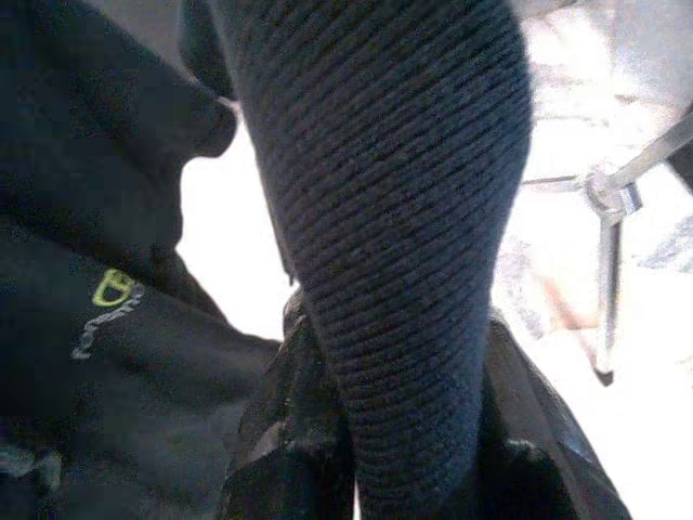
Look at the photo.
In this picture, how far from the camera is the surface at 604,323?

approx. 66.7cm

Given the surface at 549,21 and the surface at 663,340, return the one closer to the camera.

the surface at 663,340

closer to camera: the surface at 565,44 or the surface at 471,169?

the surface at 471,169

